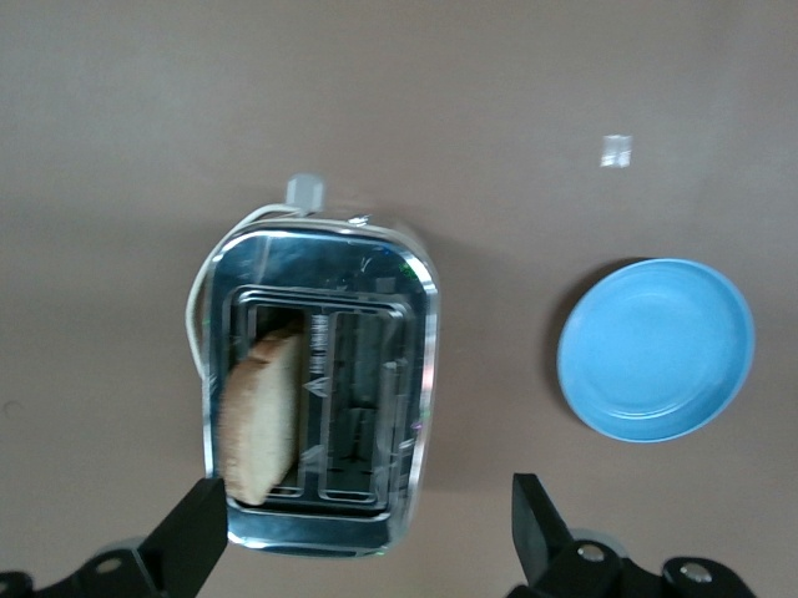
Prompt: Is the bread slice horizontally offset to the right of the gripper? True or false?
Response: False.

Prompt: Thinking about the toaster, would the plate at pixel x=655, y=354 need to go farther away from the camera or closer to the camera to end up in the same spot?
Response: Closer.

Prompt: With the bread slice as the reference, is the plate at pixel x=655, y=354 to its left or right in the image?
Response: Right.

